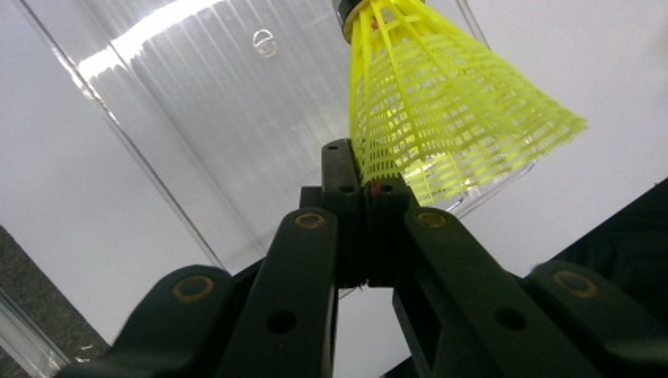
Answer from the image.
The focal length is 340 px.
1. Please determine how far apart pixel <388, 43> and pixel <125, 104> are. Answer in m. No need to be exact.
Estimated: 0.18 metres.
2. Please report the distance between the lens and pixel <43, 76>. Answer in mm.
Its depth is about 193 millimetres.
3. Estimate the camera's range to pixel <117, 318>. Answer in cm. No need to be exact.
Pixel <117, 318> sits about 22 centimetres away.
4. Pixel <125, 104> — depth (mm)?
202 millimetres.
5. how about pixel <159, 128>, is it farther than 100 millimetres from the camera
Yes.
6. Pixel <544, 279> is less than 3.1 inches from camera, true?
Yes.
